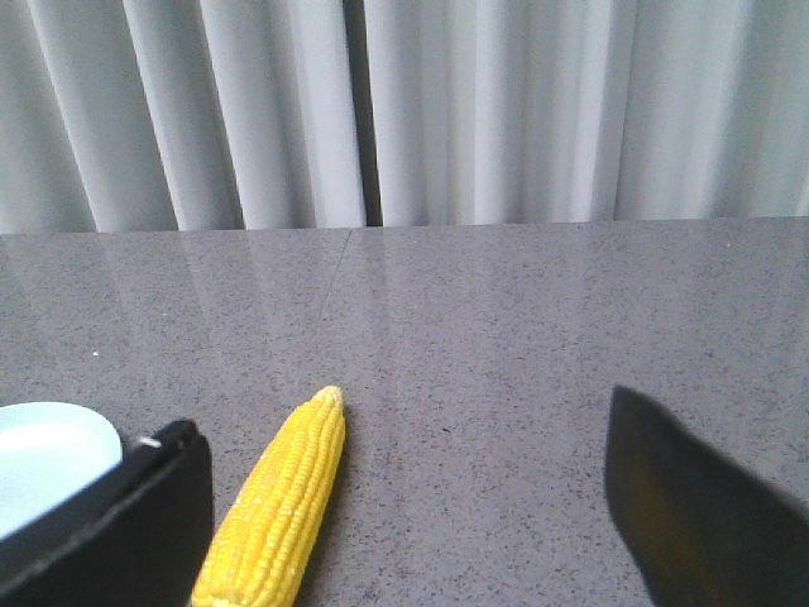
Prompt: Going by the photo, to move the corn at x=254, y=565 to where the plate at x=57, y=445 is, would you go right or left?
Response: left

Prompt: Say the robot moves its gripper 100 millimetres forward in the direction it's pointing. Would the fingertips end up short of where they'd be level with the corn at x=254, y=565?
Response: yes

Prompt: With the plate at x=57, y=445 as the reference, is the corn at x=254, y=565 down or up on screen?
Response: down

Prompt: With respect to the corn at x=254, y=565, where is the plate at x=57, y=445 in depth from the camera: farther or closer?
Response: farther

